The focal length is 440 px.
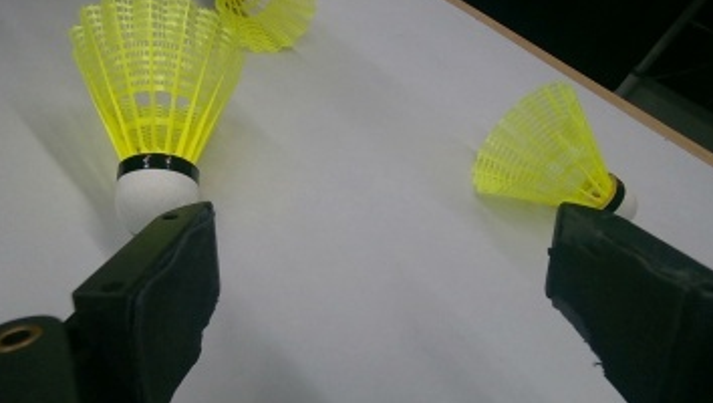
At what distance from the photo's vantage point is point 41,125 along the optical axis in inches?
6.75

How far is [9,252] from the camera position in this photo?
0.133 m

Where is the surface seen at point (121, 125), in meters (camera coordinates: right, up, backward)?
(-0.081, 0.026, -0.148)

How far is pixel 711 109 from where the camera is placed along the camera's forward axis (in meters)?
1.379

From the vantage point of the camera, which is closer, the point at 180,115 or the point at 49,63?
the point at 180,115

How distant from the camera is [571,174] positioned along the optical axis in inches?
8.50

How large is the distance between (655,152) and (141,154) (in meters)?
0.358

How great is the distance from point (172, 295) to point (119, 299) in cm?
1.4

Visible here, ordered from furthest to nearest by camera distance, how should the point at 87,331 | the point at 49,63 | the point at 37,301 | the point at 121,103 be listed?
the point at 49,63
the point at 121,103
the point at 37,301
the point at 87,331

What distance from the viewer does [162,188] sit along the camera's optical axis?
5.44 inches

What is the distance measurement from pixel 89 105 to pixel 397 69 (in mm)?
194

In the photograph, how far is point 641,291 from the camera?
2.89 inches

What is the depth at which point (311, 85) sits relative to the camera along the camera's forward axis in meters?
0.255

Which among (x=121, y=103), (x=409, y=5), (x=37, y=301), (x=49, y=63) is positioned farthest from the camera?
(x=409, y=5)

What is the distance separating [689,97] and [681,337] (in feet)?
5.591

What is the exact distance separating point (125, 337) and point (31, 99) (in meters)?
0.171

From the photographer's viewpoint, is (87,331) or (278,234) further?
(278,234)

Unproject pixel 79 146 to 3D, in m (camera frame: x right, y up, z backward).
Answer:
(-0.111, 0.022, -0.171)

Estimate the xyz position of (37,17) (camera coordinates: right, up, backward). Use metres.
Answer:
(-0.166, 0.096, -0.221)

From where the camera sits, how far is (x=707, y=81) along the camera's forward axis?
135.8 cm

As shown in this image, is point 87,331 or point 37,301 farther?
point 37,301

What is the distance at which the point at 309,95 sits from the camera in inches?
9.75

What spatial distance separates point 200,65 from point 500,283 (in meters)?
0.151
